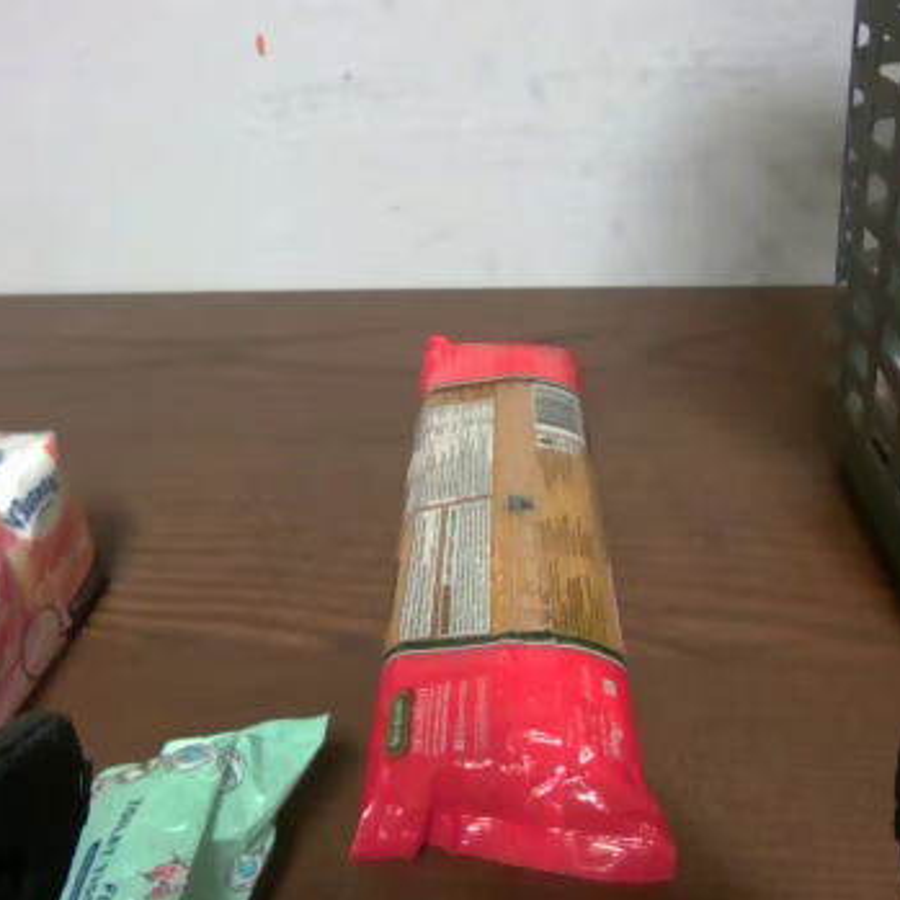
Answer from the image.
For a straight-on approach to the red pasta package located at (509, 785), shift the end effector 7 millimetres right and 119 millimetres down.
Looking down the gripper's axis, the fingertips are behind the red pasta package by 107 millimetres.
To reach the mint packet, the hand has to go left.
Ignoring sideways offset, the mint packet is ahead of the fingertips along the gripper's axis by 74 millimetres.
